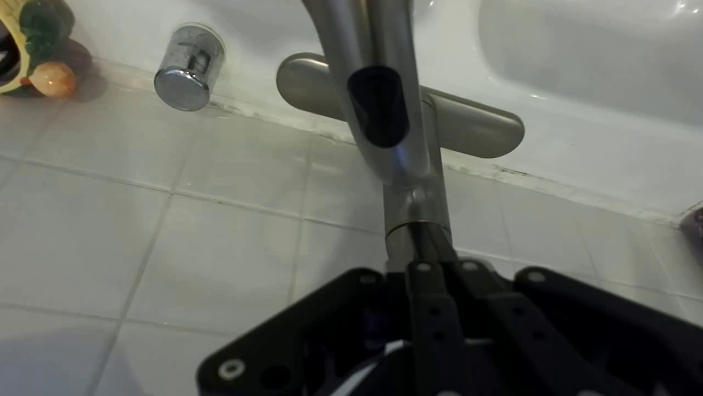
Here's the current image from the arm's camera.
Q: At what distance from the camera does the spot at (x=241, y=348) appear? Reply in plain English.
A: The spot at (x=241, y=348) lies at roughly 9.1 cm from the camera.
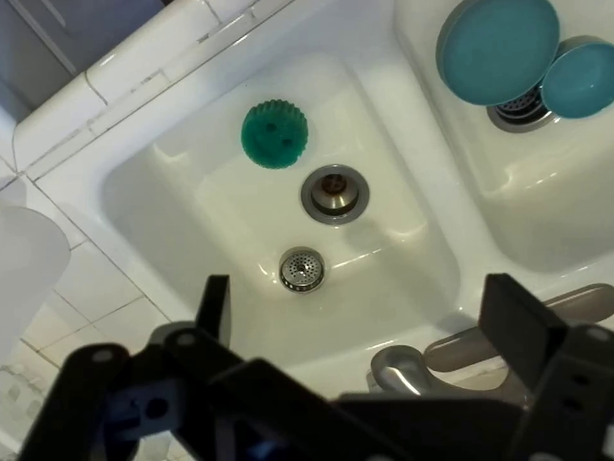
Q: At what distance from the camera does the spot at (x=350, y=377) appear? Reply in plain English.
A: The spot at (x=350, y=377) lies at roughly 72.1 cm from the camera.
